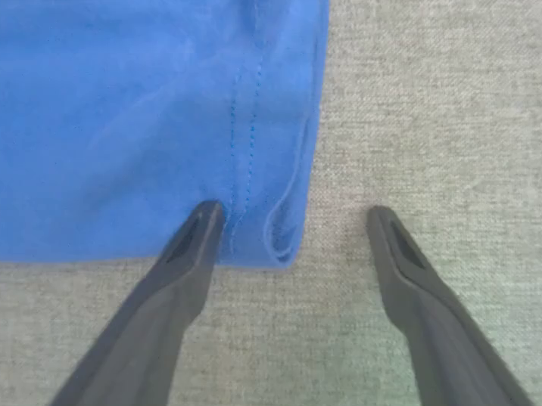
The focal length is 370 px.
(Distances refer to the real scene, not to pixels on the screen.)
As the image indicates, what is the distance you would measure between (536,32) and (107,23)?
0.123 m

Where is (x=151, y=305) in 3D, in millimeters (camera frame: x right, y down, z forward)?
(-23, 20, 74)

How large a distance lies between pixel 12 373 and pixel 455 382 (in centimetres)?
12.2

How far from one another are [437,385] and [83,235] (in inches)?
3.83

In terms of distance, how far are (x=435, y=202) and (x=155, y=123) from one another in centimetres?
8.0

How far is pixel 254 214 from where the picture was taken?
10.3 cm

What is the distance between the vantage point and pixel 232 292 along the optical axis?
10.5 centimetres

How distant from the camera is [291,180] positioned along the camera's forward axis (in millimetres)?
102

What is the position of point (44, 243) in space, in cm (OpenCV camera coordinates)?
(-6.7, 1.2, 11.1)

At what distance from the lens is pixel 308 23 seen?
3.92 inches

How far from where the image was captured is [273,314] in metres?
0.104

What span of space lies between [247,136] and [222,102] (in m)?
0.012

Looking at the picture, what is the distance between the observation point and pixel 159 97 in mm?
105

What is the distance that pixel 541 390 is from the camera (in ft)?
0.320

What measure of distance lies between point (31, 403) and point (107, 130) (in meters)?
0.084

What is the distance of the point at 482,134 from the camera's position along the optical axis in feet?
0.322

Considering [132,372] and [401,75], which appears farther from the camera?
[401,75]

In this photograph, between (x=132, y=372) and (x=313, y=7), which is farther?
(x=313, y=7)

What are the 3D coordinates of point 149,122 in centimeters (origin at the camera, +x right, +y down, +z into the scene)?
(-3.5, -2.3, 10.5)

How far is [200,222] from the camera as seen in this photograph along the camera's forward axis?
9.5 cm
